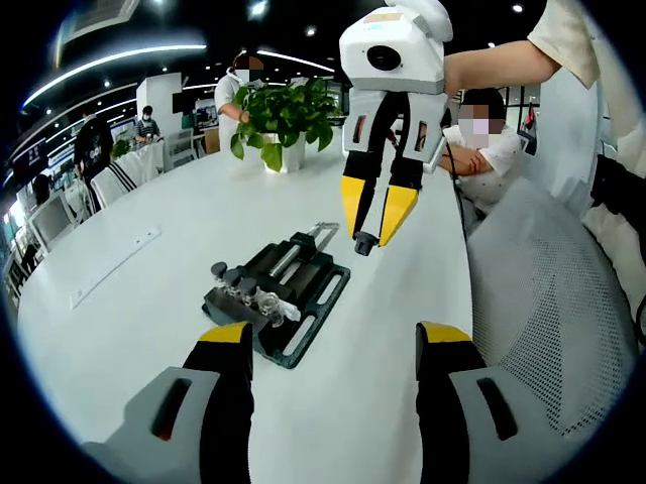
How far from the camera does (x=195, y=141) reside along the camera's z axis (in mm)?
2482

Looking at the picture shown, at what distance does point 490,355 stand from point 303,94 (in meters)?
0.701

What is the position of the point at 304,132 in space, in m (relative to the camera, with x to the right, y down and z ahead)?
(-0.081, -0.326, 0.629)

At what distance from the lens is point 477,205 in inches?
32.82

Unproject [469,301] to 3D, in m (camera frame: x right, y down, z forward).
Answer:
(0.192, 0.093, 0.237)

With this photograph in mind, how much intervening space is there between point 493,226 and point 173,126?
4201 millimetres

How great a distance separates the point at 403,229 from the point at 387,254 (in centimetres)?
8.7

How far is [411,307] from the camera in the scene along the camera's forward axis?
240mm

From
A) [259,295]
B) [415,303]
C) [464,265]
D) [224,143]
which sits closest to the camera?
[259,295]

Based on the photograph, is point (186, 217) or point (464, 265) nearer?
point (464, 265)

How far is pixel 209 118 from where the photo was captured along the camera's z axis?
3.938 meters

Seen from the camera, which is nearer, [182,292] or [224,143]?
[182,292]

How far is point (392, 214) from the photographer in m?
0.153

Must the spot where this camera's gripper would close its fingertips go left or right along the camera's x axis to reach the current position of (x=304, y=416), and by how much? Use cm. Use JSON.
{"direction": "left", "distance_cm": 2.6}

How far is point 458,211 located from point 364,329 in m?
0.406

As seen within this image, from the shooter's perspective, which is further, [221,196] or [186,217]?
[221,196]

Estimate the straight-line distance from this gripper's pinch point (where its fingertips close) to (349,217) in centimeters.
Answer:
9.2

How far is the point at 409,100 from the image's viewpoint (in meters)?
0.137

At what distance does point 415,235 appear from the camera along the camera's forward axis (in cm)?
37.0

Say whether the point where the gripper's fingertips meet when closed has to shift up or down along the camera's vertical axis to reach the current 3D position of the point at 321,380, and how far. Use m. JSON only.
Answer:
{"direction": "down", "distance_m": 0.080}

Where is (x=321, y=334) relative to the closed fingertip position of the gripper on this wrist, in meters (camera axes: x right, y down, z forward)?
(-0.012, 0.050, 0.098)

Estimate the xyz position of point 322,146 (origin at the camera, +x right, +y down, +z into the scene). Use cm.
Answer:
(-2.2, -27.2, 62.6)

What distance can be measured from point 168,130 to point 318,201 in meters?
3.851

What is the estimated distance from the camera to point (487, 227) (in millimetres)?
308

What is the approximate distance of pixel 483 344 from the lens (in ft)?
0.640

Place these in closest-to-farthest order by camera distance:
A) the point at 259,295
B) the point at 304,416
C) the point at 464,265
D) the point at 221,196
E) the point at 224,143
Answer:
the point at 304,416 < the point at 259,295 < the point at 464,265 < the point at 221,196 < the point at 224,143

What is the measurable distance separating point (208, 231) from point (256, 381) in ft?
1.032
